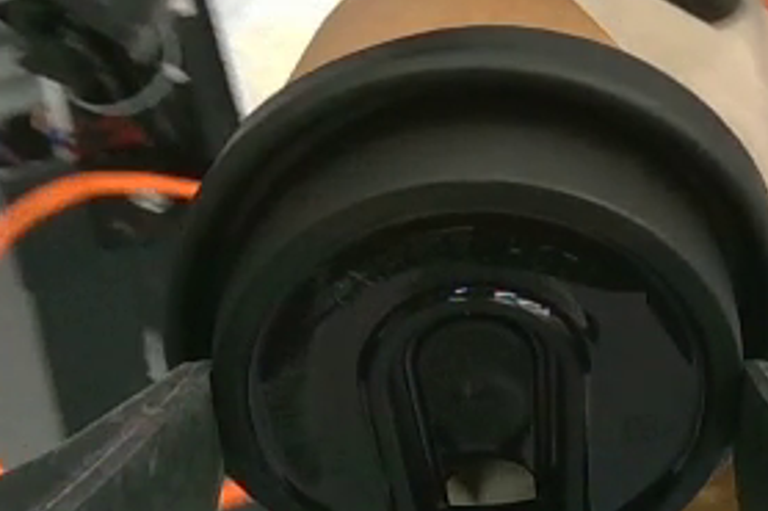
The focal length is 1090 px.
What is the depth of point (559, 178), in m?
0.13
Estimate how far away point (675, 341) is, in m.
0.14
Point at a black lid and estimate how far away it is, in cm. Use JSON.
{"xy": [479, 280], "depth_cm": 13.4}
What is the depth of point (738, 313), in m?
0.15
